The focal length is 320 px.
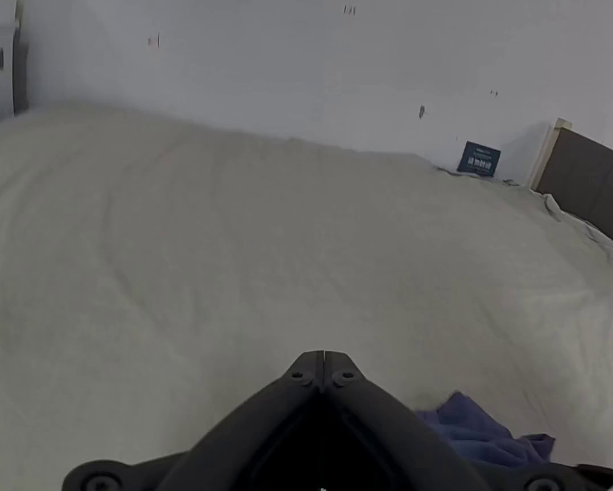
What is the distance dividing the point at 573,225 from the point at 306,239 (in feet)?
2.95

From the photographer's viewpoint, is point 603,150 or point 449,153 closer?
point 603,150

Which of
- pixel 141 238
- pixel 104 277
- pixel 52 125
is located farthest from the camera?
pixel 52 125

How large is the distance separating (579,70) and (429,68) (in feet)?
2.43

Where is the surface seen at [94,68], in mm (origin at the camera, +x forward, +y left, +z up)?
(903, 795, 625)

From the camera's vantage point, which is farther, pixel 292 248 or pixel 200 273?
pixel 292 248

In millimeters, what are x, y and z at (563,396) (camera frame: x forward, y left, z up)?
(309, -334, -211)

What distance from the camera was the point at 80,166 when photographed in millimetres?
542

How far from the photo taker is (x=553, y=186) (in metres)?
0.99

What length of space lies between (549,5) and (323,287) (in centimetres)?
136.9

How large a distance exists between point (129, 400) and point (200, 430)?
0.07m

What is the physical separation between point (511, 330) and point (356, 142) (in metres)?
0.86

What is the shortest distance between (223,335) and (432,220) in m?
0.50

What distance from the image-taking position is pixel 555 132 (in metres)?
0.99

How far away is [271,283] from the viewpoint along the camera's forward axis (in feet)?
1.32

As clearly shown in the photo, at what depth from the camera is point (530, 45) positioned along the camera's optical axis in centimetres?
86.6

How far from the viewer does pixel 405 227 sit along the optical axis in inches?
23.62

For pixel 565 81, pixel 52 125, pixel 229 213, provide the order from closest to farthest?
pixel 229 213 < pixel 52 125 < pixel 565 81

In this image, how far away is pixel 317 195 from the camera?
0.64 m

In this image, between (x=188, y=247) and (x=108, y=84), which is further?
(x=108, y=84)

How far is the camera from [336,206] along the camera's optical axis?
24.40 inches

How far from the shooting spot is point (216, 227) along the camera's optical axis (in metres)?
0.48

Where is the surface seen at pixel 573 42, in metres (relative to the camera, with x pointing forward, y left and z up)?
(0.828, -1.093, 0.805)
